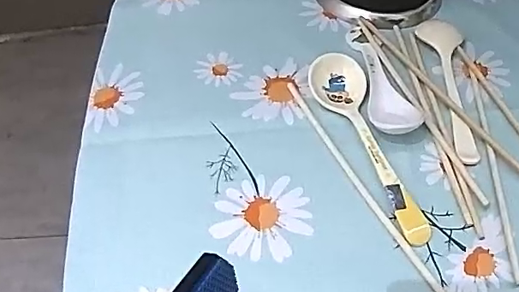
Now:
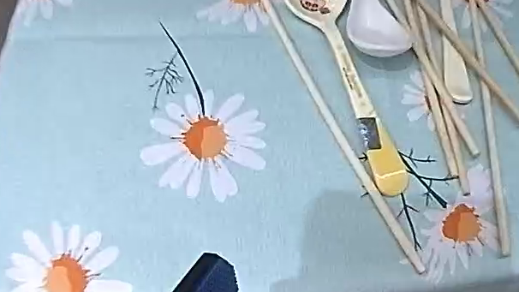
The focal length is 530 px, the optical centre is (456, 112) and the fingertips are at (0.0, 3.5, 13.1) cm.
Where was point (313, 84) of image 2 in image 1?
[345, 162]
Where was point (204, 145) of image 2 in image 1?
[261, 219]
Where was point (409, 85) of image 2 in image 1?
[425, 155]
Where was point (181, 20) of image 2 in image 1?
[230, 119]
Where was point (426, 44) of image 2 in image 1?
[436, 119]
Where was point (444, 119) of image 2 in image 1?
[457, 179]
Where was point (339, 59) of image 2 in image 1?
[364, 140]
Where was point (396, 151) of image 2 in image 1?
[419, 210]
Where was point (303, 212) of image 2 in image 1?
[347, 266]
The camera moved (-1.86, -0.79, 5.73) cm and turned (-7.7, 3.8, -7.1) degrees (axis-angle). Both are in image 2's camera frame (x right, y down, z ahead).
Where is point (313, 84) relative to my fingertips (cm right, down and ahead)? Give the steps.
Match in image 1: (345, 162)
Lens distortion: too large to triangulate
Depth by eye ≈ 27.6 cm
Right of the camera ≈ -7.7 cm
Down from the camera ≈ -1.5 cm
Offset = (right, down, depth) − fingertips = (-7.7, -1.5, 27.6) − (0.0, 3.5, 13.1) = (-7.7, -5.0, 14.5) cm
Is that point where the fingertips would close? no
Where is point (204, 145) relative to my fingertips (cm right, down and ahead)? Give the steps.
Match in image 1: (261, 219)
Lens distortion: too large to triangulate
Depth by eye ≈ 23.7 cm
Right of the camera ≈ -12.3 cm
Down from the camera ≈ 1.6 cm
Offset = (right, down, depth) − fingertips = (-12.3, 1.6, 23.7) − (0.0, 3.5, 13.1) = (-12.3, -1.9, 10.6) cm
Is that point where the fingertips would close? no
